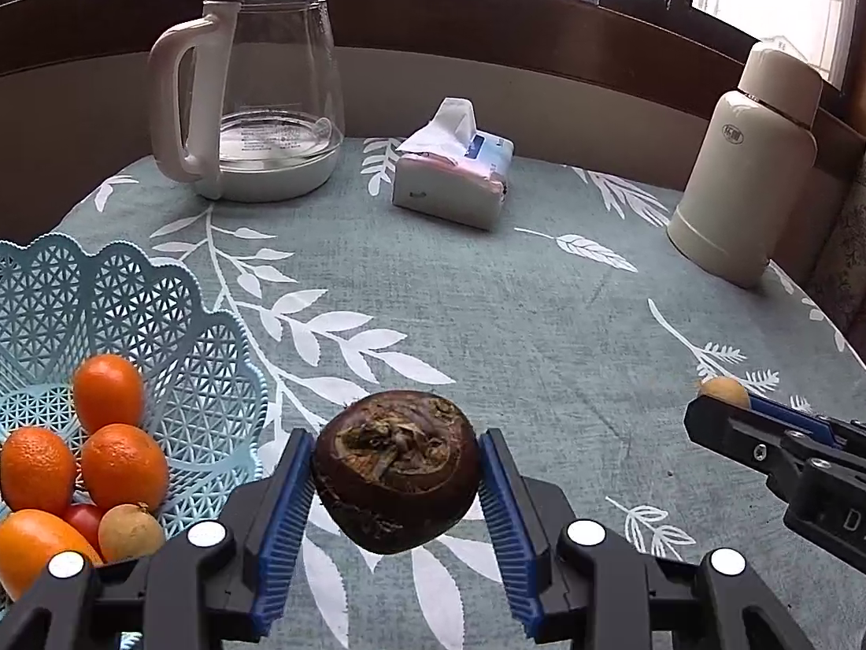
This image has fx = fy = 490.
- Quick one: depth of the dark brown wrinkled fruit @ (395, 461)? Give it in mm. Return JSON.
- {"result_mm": 104}
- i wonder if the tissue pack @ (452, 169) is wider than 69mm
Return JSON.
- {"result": true}
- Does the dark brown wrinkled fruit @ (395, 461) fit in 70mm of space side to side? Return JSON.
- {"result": true}
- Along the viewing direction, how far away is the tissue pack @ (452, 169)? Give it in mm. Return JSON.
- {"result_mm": 386}
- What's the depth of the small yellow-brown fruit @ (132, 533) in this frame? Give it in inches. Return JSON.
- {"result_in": 5.4}
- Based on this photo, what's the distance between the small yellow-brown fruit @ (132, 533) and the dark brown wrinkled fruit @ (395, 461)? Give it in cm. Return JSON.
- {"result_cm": 10.5}
